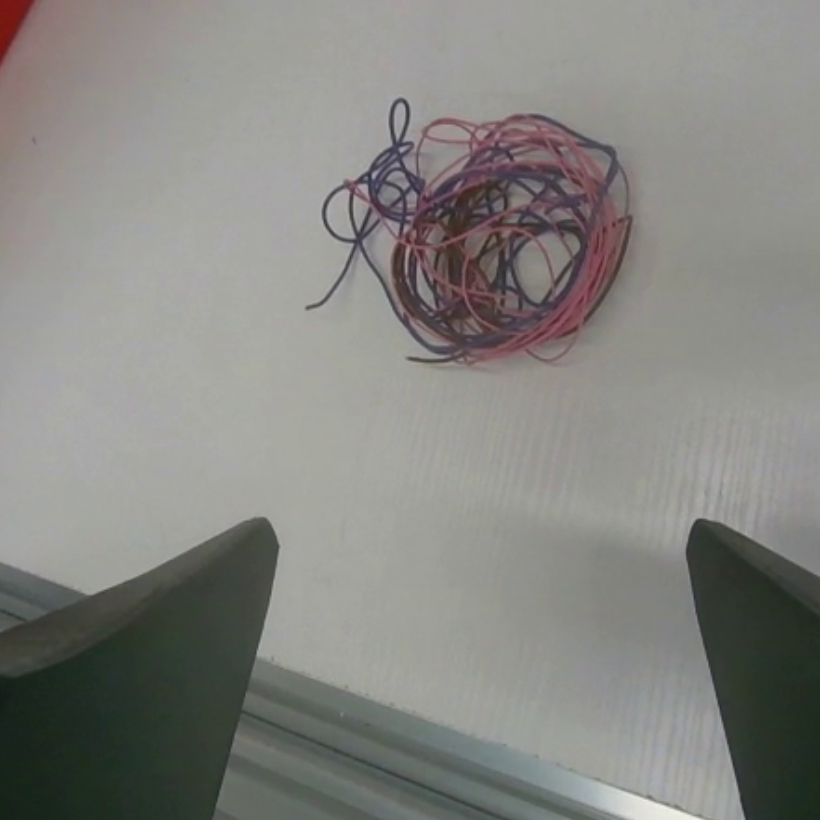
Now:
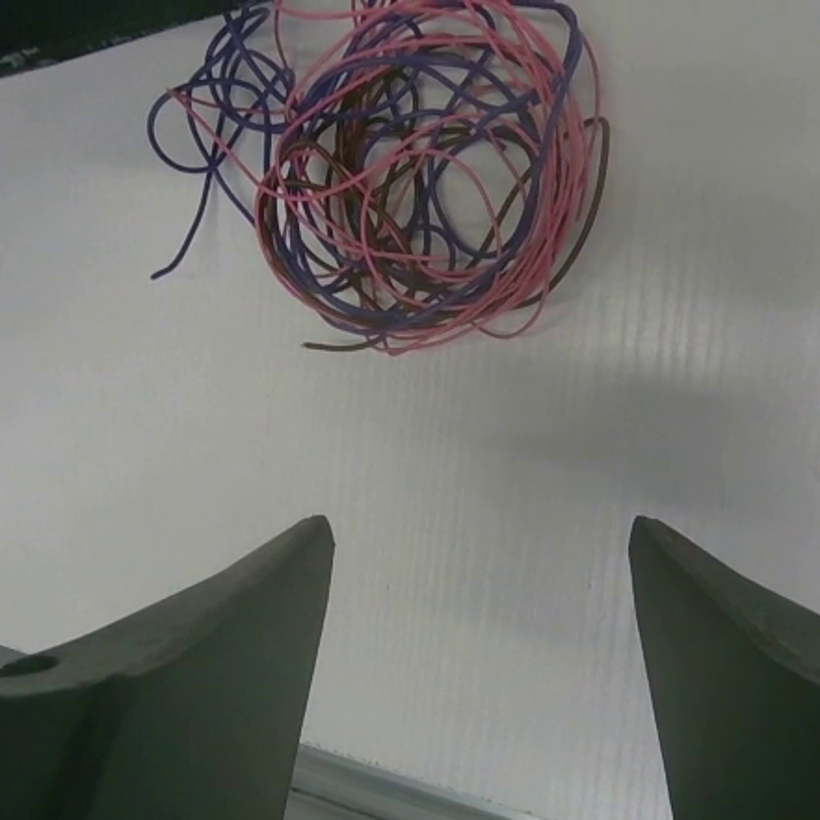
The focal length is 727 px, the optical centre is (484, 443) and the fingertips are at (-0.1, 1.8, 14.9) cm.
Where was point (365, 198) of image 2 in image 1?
[465, 260]
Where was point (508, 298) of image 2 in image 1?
[553, 329]
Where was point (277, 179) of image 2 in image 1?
[409, 238]
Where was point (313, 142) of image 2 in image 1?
[434, 221]
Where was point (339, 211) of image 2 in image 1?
[445, 269]
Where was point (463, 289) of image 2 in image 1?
[523, 321]
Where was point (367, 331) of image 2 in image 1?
[451, 348]
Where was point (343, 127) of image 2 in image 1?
[454, 217]
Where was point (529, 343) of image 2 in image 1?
[566, 370]
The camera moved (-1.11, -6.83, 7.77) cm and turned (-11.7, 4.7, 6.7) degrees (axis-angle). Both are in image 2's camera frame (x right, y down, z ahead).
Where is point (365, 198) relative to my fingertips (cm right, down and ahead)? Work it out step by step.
Same point in image 1: (465, 260)
Lens distortion: small
Corrected for the turn = (465, 260) rotated by (11.7, -4.7, -6.7) degrees = (369, 97)
Parallax in y = 97 − 198 = -101 px
Pixels from centre = 97 − 443 = -346 px
Depth = (focal length × move down − pixels from centre × move ahead) / parallax = (727 × (-6.83) − (-346) × 7.77) / (-101) = (-4965.41 − (-2688.42)) / (-101) = -2276.99 / (-101) = 22.5 cm
Right of the camera = (x − centre x) × depth / focal length = (365 − 484) × 22.5 / 727 = -3.7 cm
Down from the camera = (y − centre y) × depth / focal length = (198 − 443) × 22.5 / 727 = -7.6 cm
Offset = (right, down, depth) − fingertips = (-3.7, -7.6, 22.5) − (-0.1, 1.8, 14.9) = (-3.6, -9.4, 7.6) cm
Would the fingertips close on that exact spot? no
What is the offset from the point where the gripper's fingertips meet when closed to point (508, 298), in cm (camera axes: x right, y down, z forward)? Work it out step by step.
Same point in image 1: (553, 329)
Lens distortion: small
Corrected for the turn = (553, 329) rotated by (11.7, -4.7, -6.7) degrees = (472, 166)
Parallax in y = 166 − 298 = -132 px
Pixels from centre = 166 − 443 = -277 px
Depth = (focal length × move down − pixels from centre × move ahead) / parallax = (727 × (-6.83) − (-277) × 7.77) / (-132) = (-4965.41 − (-2152.29)) / (-132) = -2813.12 / (-132) = 21.3 cm
Right of the camera = (x − centre x) × depth / focal length = (508 − 484) × 21.3 / 727 = 0.7 cm
Down from the camera = (y − centre y) × depth / focal length = (298 − 443) × 21.3 / 727 = -4.2 cm
Offset = (right, down, depth) − fingertips = (0.7, -4.2, 21.3) − (-0.1, 1.8, 14.9) = (0.8, -6.0, 6.4) cm
Would the fingertips close on that exact spot? no
